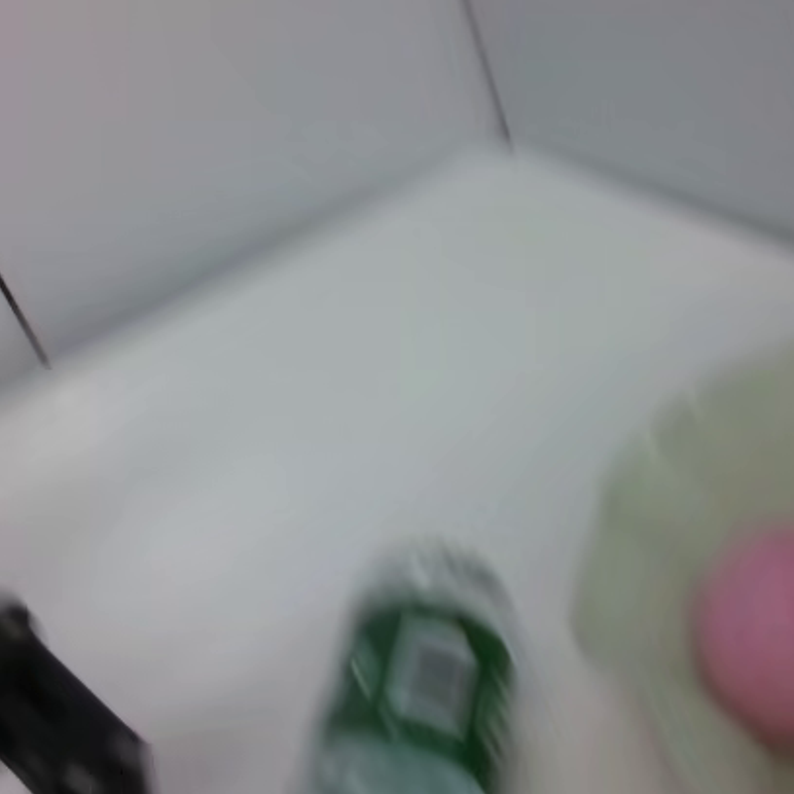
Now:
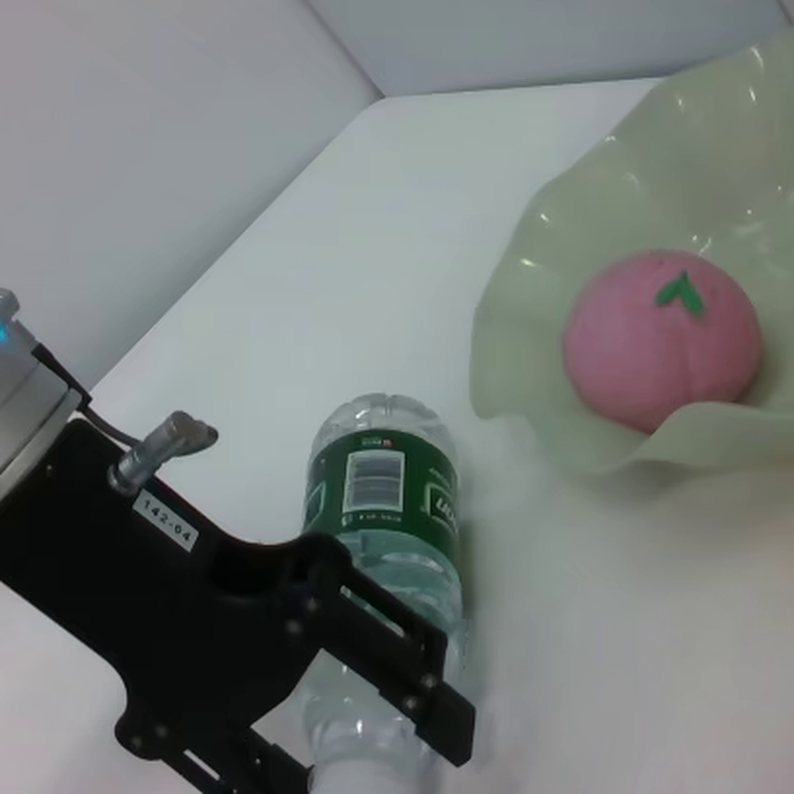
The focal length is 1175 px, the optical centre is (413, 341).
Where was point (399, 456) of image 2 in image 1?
[469, 660]
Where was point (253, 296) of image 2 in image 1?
[324, 341]
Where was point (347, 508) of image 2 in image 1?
[401, 712]
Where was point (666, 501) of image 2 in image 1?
out of view
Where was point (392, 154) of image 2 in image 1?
[515, 239]
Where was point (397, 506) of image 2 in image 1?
[453, 726]
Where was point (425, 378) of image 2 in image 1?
[496, 526]
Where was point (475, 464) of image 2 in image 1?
[535, 665]
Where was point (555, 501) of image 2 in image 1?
[623, 761]
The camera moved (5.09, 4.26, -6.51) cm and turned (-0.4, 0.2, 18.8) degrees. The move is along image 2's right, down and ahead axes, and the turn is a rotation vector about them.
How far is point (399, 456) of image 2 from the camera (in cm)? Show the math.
In image 1: (469, 660)
Lens distortion: small
With the camera's turn undone = (469, 660) rotated by (0.4, -0.2, -18.8) degrees = (563, 617)
Parallax in x = 563 − 399 = 164 px
Pixels from centre = 563 − 413 = 150 px
Depth = (focal length × move right − pixels from centre × move ahead) / parallax = (1175 × 5.09 − 150 × (-6.51)) / 164 = (5980.75 − (-976.5)) / 164 = 6957.25 / 164 = 42.4 cm
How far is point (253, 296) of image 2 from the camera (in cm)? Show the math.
In image 1: (324, 341)
Lens distortion: small
With the camera's turn undone = (324, 341) rotated by (0.4, -0.2, -18.8) degrees = (323, 362)
Parallax in x = 323 − 253 = 70 px
Pixels from centre = 323 − 413 = -90 px
Depth = (focal length × move right − pixels from centre × move ahead) / parallax = (1175 × 5.09 − (-90) × (-6.51)) / 70 = (5980.75 − 585.9) / 70 = 5394.85 / 70 = 77.1 cm
